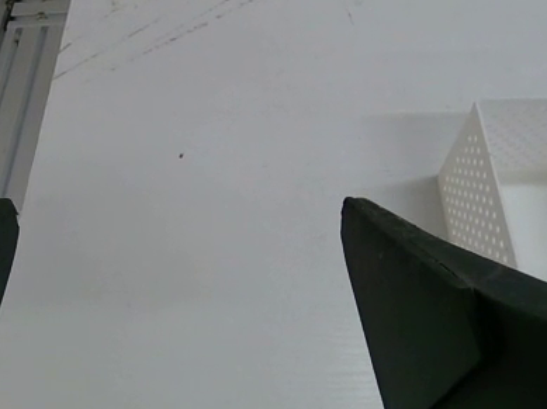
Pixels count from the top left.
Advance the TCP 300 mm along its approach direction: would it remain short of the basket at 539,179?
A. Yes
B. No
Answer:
B. No
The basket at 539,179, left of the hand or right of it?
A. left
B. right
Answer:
B. right
